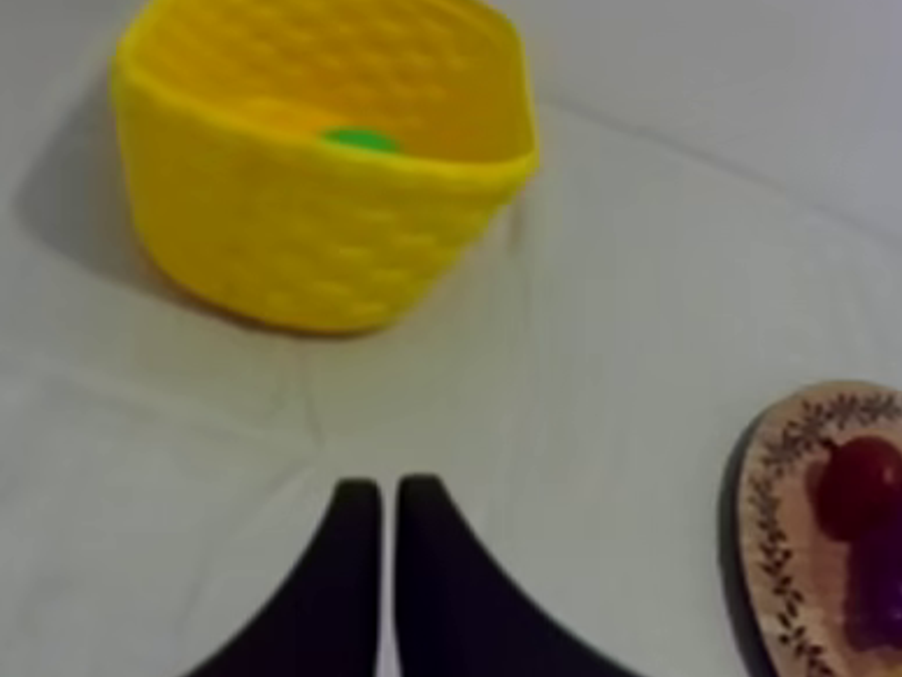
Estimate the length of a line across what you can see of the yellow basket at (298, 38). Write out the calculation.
Real span ≈ 17.3 cm
Opposite edges: (114, 71), (504, 202)
Apparent span = √((504 - 114)² + (202 - 71)²) = 411 px
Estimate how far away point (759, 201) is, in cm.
67.3
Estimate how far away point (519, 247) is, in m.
0.542
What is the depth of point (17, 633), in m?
0.292
